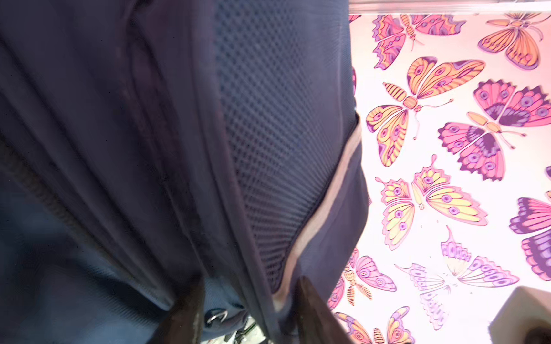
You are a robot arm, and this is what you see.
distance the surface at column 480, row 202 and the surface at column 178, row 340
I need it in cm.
About 78.2 centimeters.
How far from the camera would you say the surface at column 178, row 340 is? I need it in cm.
That's 6.7 centimeters.
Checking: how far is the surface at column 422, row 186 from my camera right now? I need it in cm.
66.3 centimeters, roughly.
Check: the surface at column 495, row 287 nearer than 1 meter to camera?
Yep
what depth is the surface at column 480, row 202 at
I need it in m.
It's roughly 0.626 meters from the lens.
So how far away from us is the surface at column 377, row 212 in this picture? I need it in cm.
Depth: 69.8 centimeters.
